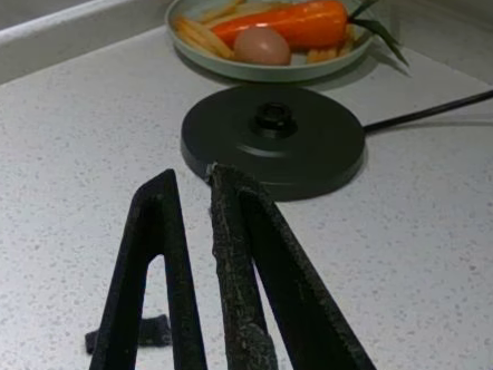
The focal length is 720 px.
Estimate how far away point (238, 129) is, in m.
0.547
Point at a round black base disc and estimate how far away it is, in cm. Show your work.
Pixel: (277, 132)
Edges: (182, 139), (364, 146)
Apparent size = √((364 − 182)² + (146 − 139)²) = 182 px
Actual size ≈ 13.3 cm
Distance from the camera = focal length × actual size / apparent size = 720 × 13.3 / 182 = 52.6 cm
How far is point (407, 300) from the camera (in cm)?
42.9
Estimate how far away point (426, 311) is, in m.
0.422
